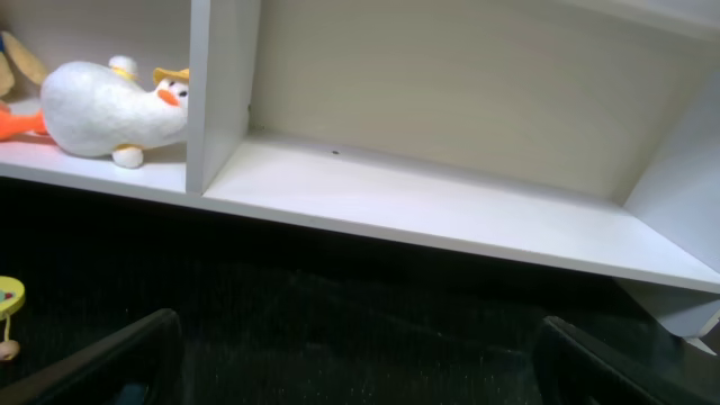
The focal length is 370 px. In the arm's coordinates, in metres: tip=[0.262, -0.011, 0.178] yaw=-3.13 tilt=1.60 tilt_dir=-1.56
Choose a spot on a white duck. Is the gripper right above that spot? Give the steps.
White duck: pixel (104, 118)
Going straight down, the gripper lands: below the picture
Error right in the picture ~ -0.197 m
Error up in the picture ~ 0.203 m
Picture right, in the arm's axes = (cos(yaw), sin(yaw)) = (cos(-3.13), sin(-3.13)) = (-1.000, -0.012)
Picture up, in the arm's axes = (-sin(yaw), cos(yaw)) = (0.012, -1.000)
Move = error right * picture right + error up * picture up = -0.197 * (-1.000, -0.012) + 0.203 * (0.012, -1.000) = (0.199, -0.201) m
Goal = tip + move = (0.262, -0.011) + (0.199, -0.201) = (0.461, -0.212) m
Length of the move = sqrt(0.199**2 + (-0.201)**2) = 0.283 m
Lined up (within 0.02 m)? 0.283 >= 0.02, so no
